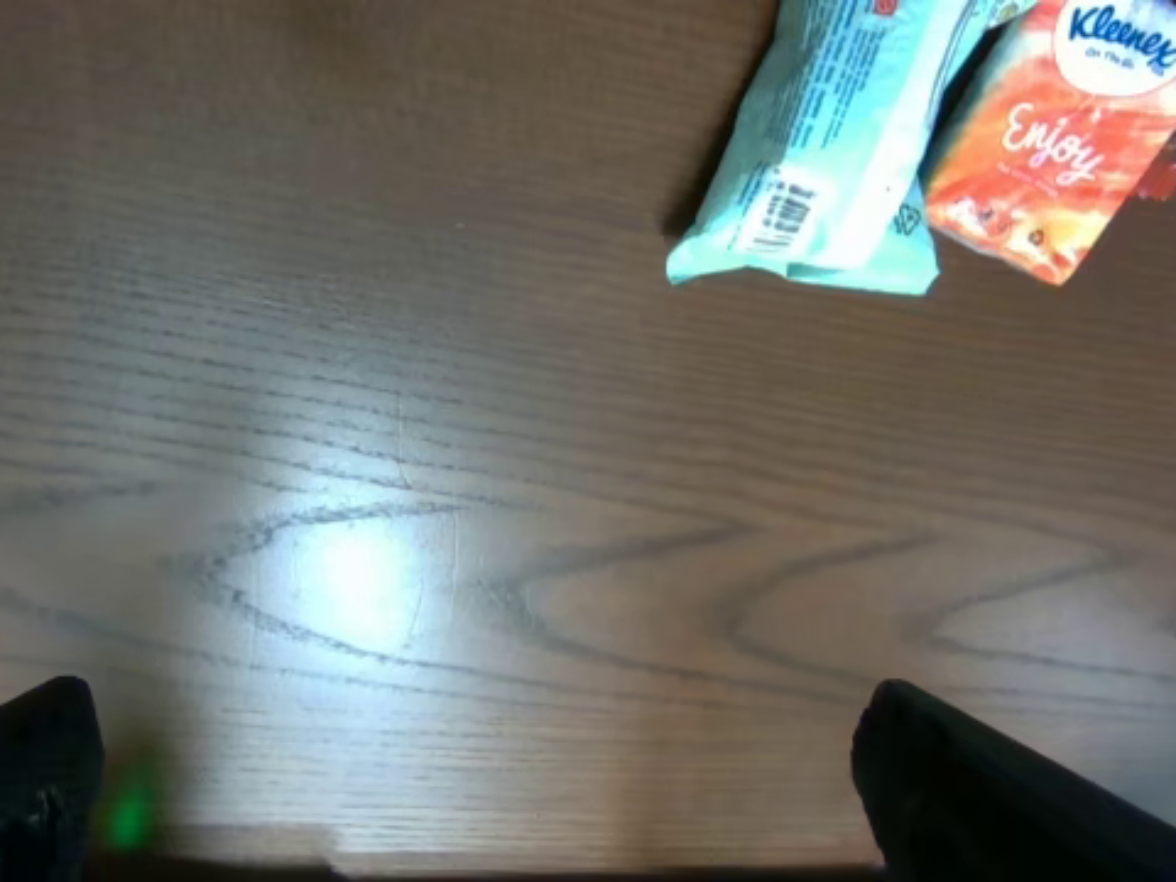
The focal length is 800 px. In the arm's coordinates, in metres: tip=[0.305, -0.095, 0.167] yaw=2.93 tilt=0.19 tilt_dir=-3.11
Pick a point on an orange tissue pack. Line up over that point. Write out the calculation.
Orange tissue pack: pixel (1057, 135)
Going straight down, the gripper lands at: (369, 327)
Error right in the picture ≈ 0.196 m
Error up in the picture ≈ 0.062 m
Picture right, in the arm's axes = (cos(yaw), sin(yaw)) = (cos(2.93), sin(2.93)) = (-0.978, 0.210)
Picture up, in the arm's axes = (-sin(yaw), cos(yaw)) = (-0.210, -0.978)
Move = error right · picture right + error up · picture up = 0.196 · (-0.978, 0.210) + 0.062 · (-0.210, -0.978) = (-0.205, -0.019) m
Goal = tip + move = (0.305, -0.095) + (-0.205, -0.019) = (0.100, -0.114) m
Length of the move = √((-0.205)² + (-0.019)²) = 0.206 m
Already lined up (within 0.02 m)? 0.206 ≥ 0.02, so no
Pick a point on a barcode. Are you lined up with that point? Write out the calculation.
Barcode: pixel (792, 214)
Going straight down, the gripper lands at: (369, 327)
Error right in the picture ≈ 0.118 m
Error up in the picture ≈ 0.040 m
Picture right, in the arm's axes = (cos(yaw), sin(yaw)) = (cos(2.93), sin(2.93)) = (-0.978, 0.210)
Picture up, in the arm's axes = (-sin(yaw), cos(yaw)) = (-0.210, -0.978)
Move = error right · picture right + error up · picture up = 0.118 · (-0.978, 0.210) + 0.040 · (-0.210, -0.978) = (-0.124, -0.014) m
Goal = tip + move = (0.305, -0.095) + (-0.124, -0.014) = (0.181, -0.109) m
Length of the move = √((-0.124)² + (-0.014)²) = 0.125 m
Lined up (within 0.02 m)? 0.125 ≥ 0.02, so no
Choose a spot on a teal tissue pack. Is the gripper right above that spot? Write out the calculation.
Teal tissue pack: pixel (824, 123)
Going straight down, the gripper lands at: (369, 327)
Error right in the picture ≈ 0.121 m
Error up in the picture ≈ 0.064 m
Picture right, in the arm's axes = (cos(yaw), sin(yaw)) = (cos(2.93), sin(2.93)) = (-0.978, 0.210)
Picture up, in the arm's axes = (-sin(yaw), cos(yaw)) = (-0.210, -0.978)
Move = error right · picture right + error up · picture up = 0.121 · (-0.978, 0.210) + 0.064 · (-0.210, -0.978) = (-0.132, -0.037) m
Goal = tip + move = (0.305, -0.095) + (-0.132, -0.037) = (0.173, -0.132) m
Length of the move = √((-0.132)² + (-0.037)²) = 0.137 m
Lined up (within 0.02 m)? 0.137 ≥ 0.02, so no
